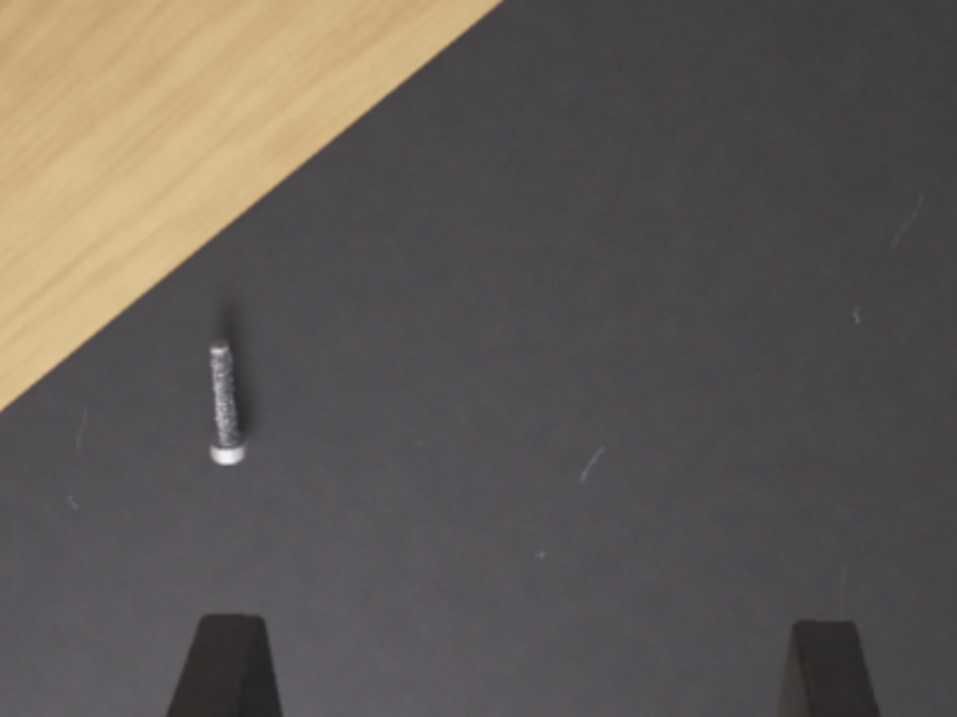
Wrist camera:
**Question:** From the tips of the fingers, how far forward along the approach axis is the bolt seen at (229, 432)? (Unit: meters) Round it. Tell me briefly.
**Answer:** It's 0.11 m.

**Question:** Say whether the arm needs to shift left or right to align with the bolt seen at (229, 432). Tell me briefly.
**Answer:** The answer is left.

**Question:** Test item: indicate whether the spot at pixel (159, 65) is located left or right of the gripper. Tell me briefly.
**Answer:** Going by the photo, left.

**Question:** Operator check: the spot at pixel (77, 61) left or right of TCP? Tell me briefly.
**Answer:** Left for the spot at pixel (77, 61).

